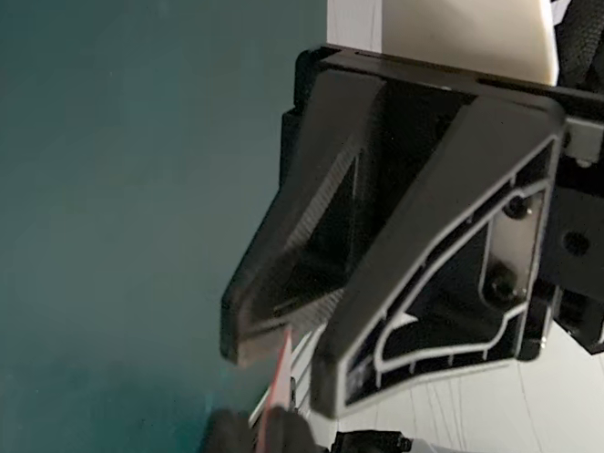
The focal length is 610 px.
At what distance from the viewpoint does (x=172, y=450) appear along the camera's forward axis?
0.453 meters

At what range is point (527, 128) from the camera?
0.487 feet

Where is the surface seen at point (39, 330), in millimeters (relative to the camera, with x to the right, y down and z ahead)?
(-126, 45, 299)

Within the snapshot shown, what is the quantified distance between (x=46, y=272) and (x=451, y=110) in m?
0.218

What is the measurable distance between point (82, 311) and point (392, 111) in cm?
22.5

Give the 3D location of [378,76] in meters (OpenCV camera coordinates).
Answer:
(0.021, -0.040, 0.169)

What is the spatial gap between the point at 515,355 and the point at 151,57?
26.6 cm

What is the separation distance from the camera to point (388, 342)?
165mm

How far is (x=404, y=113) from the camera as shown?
0.554 feet

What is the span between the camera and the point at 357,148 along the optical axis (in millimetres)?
163

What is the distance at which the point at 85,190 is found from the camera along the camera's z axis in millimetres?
316

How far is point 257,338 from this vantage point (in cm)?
13.7

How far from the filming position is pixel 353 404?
0.149 m

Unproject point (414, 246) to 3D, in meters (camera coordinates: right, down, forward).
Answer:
(0.026, 0.003, 0.147)

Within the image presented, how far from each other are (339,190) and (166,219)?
255 mm

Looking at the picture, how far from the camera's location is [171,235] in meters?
0.409

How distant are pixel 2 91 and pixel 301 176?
0.168m
